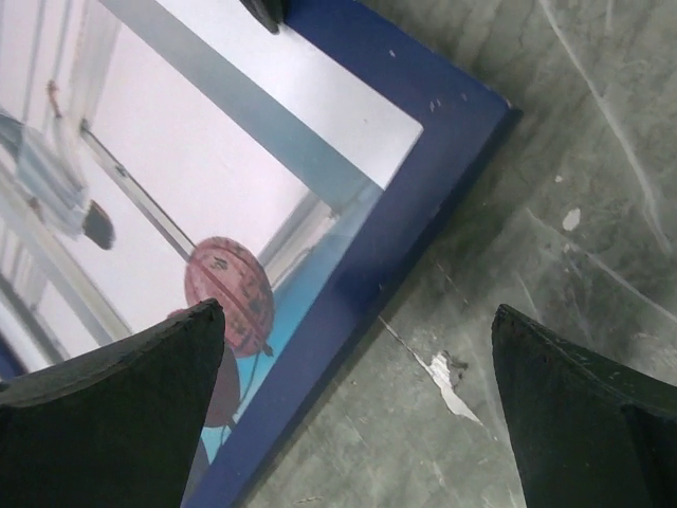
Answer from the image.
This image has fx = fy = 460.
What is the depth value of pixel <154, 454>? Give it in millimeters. 106
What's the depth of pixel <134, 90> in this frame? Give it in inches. 9.4
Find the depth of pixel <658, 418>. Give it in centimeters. 5.8
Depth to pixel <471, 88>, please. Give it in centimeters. 15.6
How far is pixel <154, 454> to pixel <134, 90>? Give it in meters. 0.194
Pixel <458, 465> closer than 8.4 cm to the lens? no
